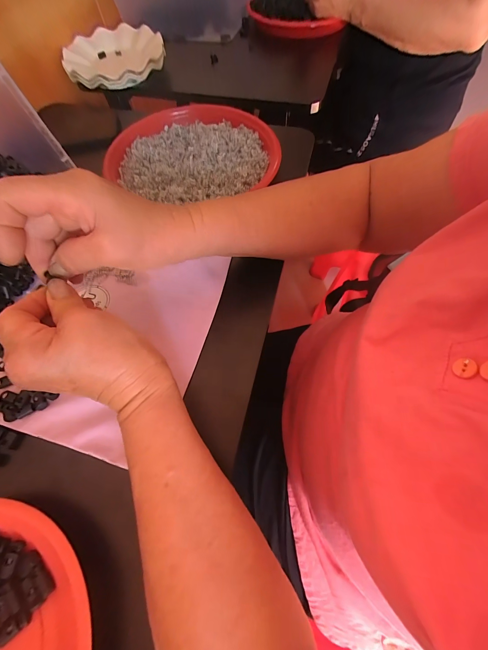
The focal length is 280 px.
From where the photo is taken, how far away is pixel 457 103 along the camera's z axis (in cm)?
62.5

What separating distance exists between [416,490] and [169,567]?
142mm

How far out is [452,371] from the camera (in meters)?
0.173

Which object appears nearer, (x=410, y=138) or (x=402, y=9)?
(x=402, y=9)

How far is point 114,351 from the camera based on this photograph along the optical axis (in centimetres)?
18.5

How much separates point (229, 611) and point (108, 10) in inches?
35.99

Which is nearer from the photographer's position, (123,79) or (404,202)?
(404,202)

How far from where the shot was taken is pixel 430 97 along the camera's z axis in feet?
1.998

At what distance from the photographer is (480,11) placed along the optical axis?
0.460 meters

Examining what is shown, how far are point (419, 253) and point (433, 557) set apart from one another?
20.1 centimetres

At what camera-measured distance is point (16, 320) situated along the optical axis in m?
0.186

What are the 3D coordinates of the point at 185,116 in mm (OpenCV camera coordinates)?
(-92, -324, 439)

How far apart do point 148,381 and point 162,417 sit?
25 millimetres

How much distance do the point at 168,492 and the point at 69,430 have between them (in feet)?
0.449

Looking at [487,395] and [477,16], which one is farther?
[477,16]

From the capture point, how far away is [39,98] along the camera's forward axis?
555 mm

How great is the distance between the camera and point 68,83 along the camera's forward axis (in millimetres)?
536

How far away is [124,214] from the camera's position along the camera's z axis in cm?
19.5

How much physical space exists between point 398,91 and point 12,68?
2.461 feet

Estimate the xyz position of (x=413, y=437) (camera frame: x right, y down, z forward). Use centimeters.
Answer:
(9.6, 6.4, 16.0)

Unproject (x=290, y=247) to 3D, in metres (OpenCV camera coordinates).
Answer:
(0.048, -0.079, 0.290)

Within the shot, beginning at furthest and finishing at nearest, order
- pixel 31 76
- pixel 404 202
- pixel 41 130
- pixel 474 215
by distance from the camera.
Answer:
pixel 31 76 → pixel 41 130 → pixel 404 202 → pixel 474 215

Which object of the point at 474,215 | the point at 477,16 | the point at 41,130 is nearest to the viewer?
the point at 474,215
